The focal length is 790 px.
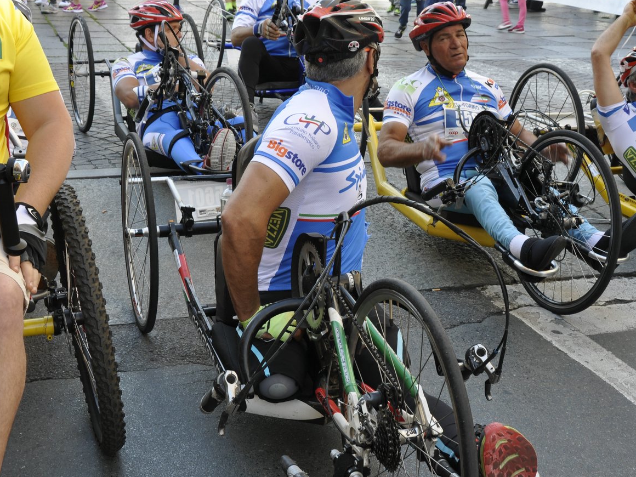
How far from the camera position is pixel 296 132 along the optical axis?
97.1 inches

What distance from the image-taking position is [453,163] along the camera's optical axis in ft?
14.6

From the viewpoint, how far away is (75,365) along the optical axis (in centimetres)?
328

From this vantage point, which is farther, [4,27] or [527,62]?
[527,62]

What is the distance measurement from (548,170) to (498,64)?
238 inches

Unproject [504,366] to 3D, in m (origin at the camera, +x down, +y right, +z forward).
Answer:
(0.56, 0.81, 3.40)

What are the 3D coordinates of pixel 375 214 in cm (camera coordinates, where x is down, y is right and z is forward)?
(-16, 39, 526)

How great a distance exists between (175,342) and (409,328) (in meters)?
1.62

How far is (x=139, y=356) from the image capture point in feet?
11.2

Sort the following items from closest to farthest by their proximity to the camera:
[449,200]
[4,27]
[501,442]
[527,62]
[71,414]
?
[501,442] → [4,27] → [71,414] → [449,200] → [527,62]

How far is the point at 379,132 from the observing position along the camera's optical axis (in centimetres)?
478

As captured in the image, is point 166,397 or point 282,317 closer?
point 282,317

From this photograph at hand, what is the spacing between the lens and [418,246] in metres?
4.74

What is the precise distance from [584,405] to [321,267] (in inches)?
53.9

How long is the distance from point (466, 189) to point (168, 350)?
5.79ft

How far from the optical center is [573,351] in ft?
11.7

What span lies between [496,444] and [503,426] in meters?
0.07

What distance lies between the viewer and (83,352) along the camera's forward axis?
105 inches

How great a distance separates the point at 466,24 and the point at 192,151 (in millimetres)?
1878

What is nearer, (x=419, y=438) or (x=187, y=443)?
(x=419, y=438)

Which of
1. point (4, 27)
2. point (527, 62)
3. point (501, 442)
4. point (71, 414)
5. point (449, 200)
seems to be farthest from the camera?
point (527, 62)

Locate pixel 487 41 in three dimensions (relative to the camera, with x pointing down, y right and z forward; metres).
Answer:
(-2.87, 2.47, 11.37)

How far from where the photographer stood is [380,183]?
4915 millimetres
